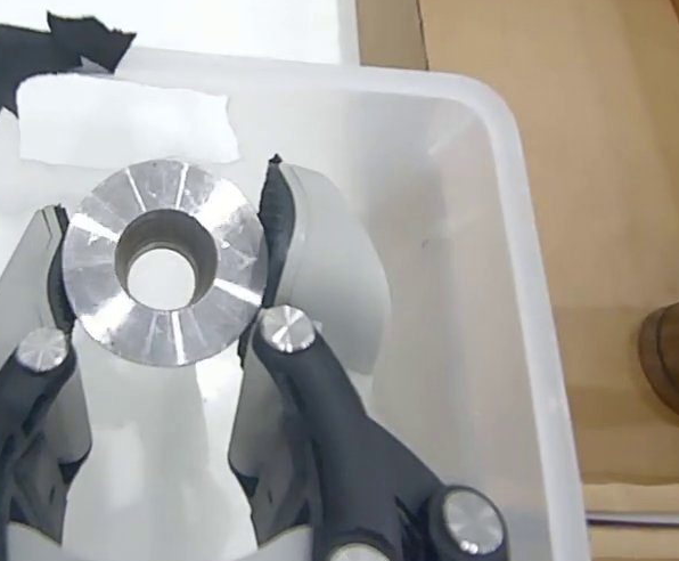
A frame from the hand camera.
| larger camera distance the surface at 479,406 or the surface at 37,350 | The surface at 479,406 |
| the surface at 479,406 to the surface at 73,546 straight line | 147 mm |
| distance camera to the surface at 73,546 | 189 mm |
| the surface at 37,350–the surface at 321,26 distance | 257 mm |
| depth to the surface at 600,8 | 344 mm |
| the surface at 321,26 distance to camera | 286 mm |
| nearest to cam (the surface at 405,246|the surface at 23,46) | The surface at 23,46 |
